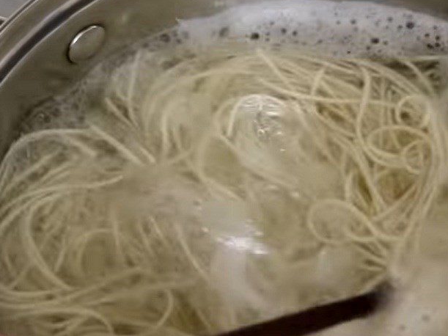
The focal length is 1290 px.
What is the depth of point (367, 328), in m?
0.525
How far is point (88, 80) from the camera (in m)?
0.574
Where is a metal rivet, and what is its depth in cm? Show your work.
Pixel: (86, 43)
Opposite edges: (70, 60), (103, 27)
Size in pixels = √((103 - 70)² + (60 - 27)²) = 47 px
Real size ≈ 2.0 cm
Depth = focal length × real size / size in pixels = 1290 × 2.0 / 47 = 54.9 cm
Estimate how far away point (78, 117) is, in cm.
57.2
